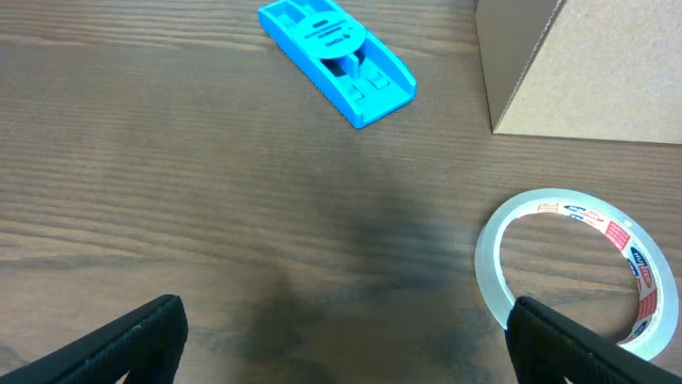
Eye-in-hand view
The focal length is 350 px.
Operator: If this photo were cut into a left photo and a right photo, which one, right or left, would the box at pixel (581, 57) mostly fit into?
Robot: Right.
Operator: A person stands in front of the camera, facing it. Which of their hands, left or right, is nearer to the tape roll at pixel (569, 203)?
Robot: Left.
Operator: If this photo were flipped left to right, which half would the part of the box at pixel (581, 57) appear in, left or right?
Robot: Left.
